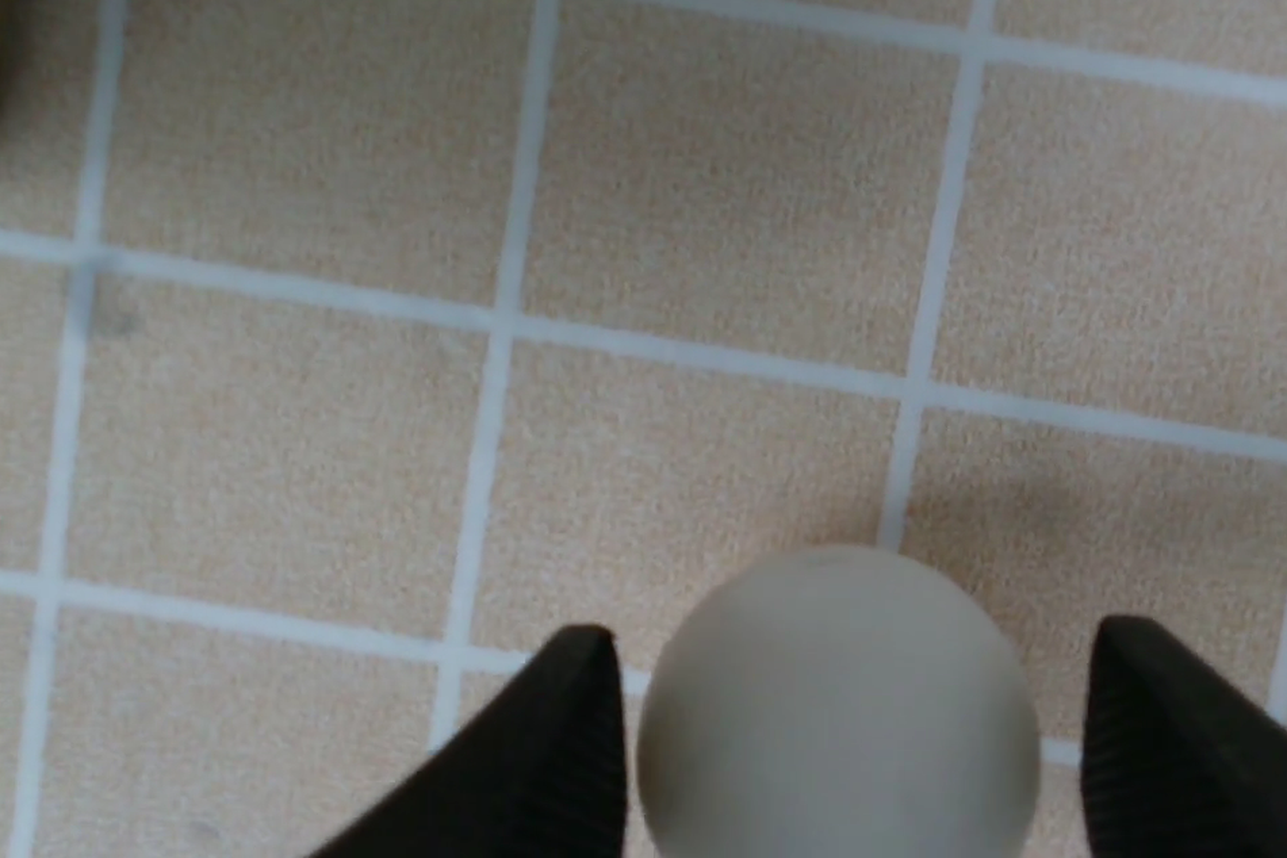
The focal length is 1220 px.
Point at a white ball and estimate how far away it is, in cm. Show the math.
Location: (835, 717)
Opposite edges: (646, 702), (1030, 702)
Size in the image = 1030 − 646 = 384 px
Physical size ≈ 3.6 cm
Depth = focal length × physical size ÷ size in the image = 1220 × 3.6 ÷ 384 = 11.4 cm
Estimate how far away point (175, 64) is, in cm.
13.8
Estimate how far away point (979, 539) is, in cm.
14.3
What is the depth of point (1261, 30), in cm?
13.8
